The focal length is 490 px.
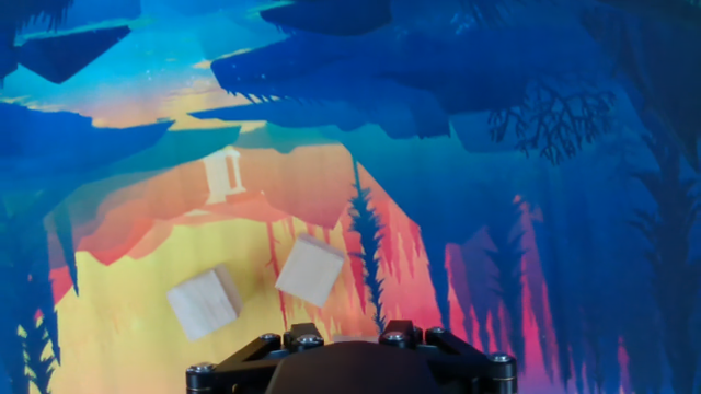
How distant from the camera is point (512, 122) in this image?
1.005ft

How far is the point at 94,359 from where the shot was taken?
305mm

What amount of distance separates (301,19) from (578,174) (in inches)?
7.70

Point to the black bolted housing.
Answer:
(351, 356)

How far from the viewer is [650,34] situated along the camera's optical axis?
1.008 ft

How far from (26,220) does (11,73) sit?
8.7 centimetres

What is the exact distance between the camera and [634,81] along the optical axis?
12.15 inches

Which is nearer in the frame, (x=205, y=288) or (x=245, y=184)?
(x=205, y=288)

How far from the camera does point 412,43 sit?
0.300 metres

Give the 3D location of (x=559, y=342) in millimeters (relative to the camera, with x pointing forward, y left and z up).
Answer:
(317, -130, -88)

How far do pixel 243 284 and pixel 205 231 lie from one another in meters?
0.040

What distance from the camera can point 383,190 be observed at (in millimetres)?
306

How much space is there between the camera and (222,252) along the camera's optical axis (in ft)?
0.999

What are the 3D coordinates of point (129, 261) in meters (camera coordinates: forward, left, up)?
(0.302, 0.137, -0.035)

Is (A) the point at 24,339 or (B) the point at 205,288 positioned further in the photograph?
(A) the point at 24,339

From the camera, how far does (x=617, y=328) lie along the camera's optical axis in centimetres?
31.8

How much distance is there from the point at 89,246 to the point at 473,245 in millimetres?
235
